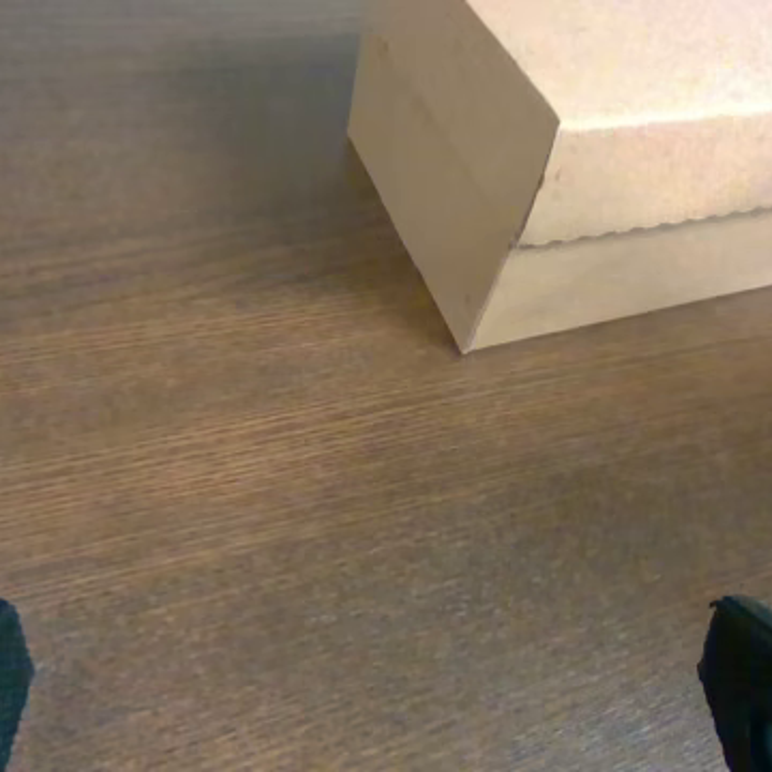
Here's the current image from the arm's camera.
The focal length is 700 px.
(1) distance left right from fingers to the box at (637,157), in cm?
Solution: 7.4 centimeters right
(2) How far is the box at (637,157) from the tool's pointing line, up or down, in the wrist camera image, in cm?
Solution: 4.5 centimeters up
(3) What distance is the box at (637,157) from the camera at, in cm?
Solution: ~19.3 centimeters
